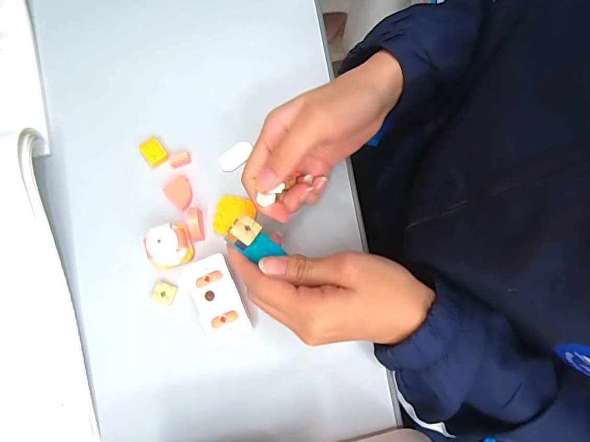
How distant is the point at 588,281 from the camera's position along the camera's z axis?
18.1cm

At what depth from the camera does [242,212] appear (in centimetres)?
32.5

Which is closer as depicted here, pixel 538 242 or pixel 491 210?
pixel 538 242

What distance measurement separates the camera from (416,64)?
0.289 meters

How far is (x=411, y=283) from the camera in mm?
261

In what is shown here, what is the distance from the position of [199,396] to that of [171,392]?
22 millimetres

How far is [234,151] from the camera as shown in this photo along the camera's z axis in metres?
0.337

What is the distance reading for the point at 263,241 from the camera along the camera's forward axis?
273 mm

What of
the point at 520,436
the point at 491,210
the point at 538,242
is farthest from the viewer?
the point at 520,436

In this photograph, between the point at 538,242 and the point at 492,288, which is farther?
the point at 492,288

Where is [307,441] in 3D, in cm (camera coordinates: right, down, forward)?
(0.9, 16.3, 29.4)

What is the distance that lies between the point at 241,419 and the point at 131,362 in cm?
9.7

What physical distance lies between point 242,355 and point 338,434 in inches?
3.62

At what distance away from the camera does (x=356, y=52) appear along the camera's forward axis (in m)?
0.300

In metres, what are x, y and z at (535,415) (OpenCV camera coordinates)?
(0.161, 0.130, 0.265)

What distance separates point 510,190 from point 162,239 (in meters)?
0.233

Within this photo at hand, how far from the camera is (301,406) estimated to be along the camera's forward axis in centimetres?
29.8

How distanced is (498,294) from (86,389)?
297 millimetres

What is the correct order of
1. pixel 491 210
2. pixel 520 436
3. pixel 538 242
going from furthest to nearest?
pixel 520 436 > pixel 491 210 > pixel 538 242

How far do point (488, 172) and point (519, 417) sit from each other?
16.9 centimetres

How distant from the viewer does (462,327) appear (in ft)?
0.844

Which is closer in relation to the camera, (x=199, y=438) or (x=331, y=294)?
(x=331, y=294)

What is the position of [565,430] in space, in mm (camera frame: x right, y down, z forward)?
(182, 141, 267)
